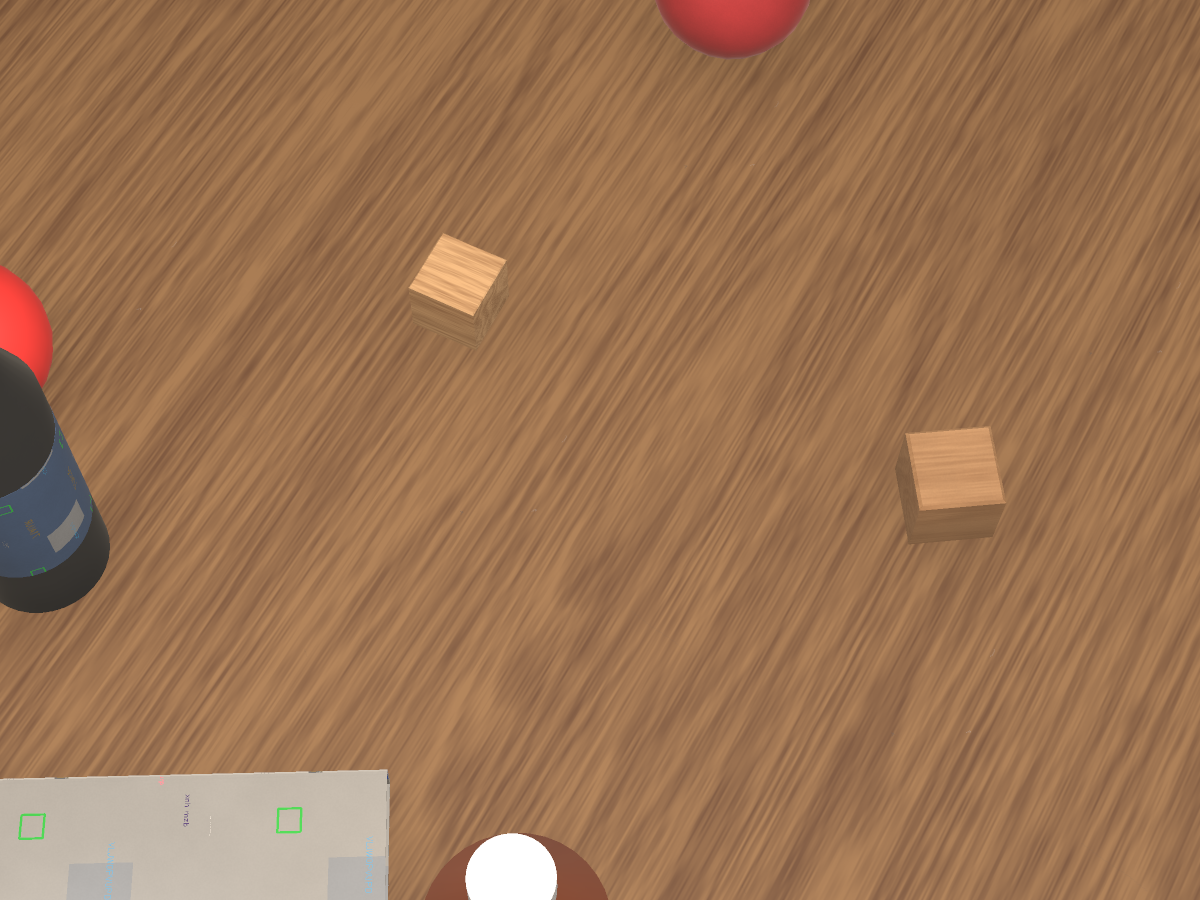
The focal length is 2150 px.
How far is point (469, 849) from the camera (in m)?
0.768
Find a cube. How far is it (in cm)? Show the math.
Pixel: (459, 291)
Edge pixels: (440, 334), (477, 247)
Span in pixels = √((477 - 440)² + (334 - 247)²) = 95 px
True span ≈ 4.5 cm
Depth = focal length · true span / span in pixels = 2150 · 4.5 / 95 = 101.8 cm
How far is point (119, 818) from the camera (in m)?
0.909
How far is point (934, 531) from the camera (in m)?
0.975
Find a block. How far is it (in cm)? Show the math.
Pixel: (950, 485)
Edge pixels: (945, 430), (955, 539)
Span in pixels = √((955 - 945)² + (539 - 430)²) = 109 px
True span ≈ 5.0 cm
Depth = focal length · true span / span in pixels = 2150 · 5.0 / 109 = 98.6 cm
